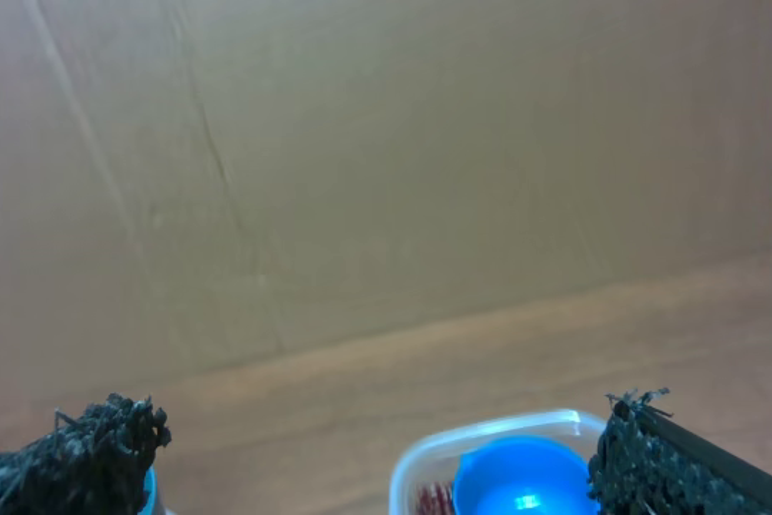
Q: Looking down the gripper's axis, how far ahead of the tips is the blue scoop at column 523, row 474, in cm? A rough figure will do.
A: 15 cm
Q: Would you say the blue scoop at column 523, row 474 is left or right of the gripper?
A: Right
